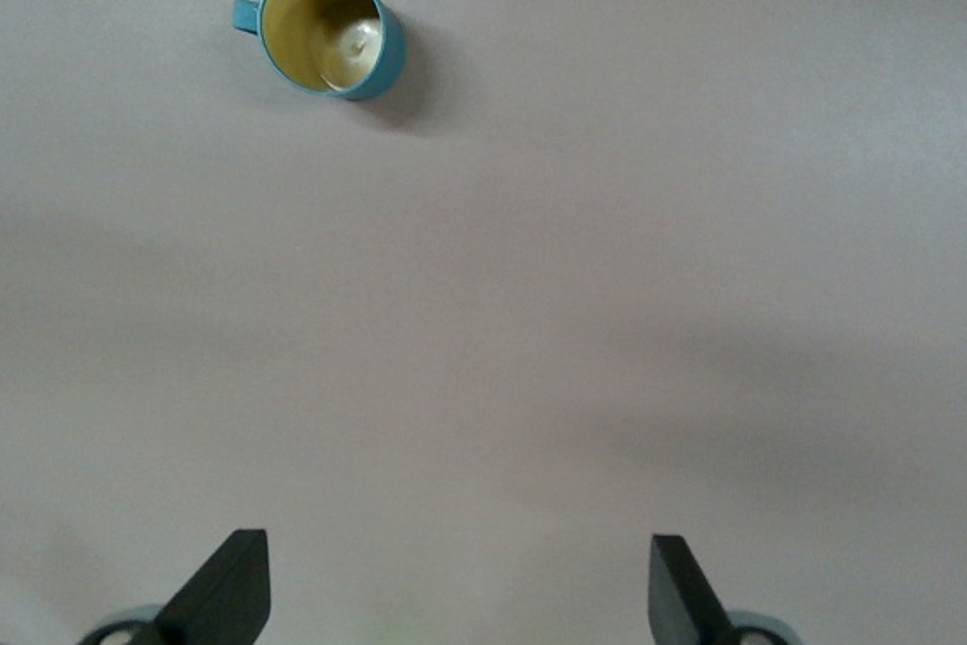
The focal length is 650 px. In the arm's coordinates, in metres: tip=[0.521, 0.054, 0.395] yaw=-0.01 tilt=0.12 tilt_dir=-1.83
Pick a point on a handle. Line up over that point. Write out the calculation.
Handle: pixel (244, 15)
Spot straight below the gripper: (504, 273)
Gap right in the picture ≈ -0.169 m
Gap up in the picture ≈ 0.188 m
Picture right, in the arm's axes = (cos(yaw), sin(yaw)) = (cos(-0.01), sin(-0.01)) = (1.000, -0.010)
Picture up, in the arm's axes = (-sin(yaw), cos(yaw)) = (0.010, 1.000)
Move = gap right × picture right + gap up × picture up = -0.169 × (1.000, -0.010) + 0.188 × (0.010, 1.000) = (-0.167, 0.190) m
Goal = tip + move = (0.521, 0.054) + (-0.167, 0.190) = (0.354, 0.244) m
Length of the move = √((-0.167)² + 0.190²) = 0.253 m
Already lined up (within 0.02 m)? 0.253 ≥ 0.02, so no
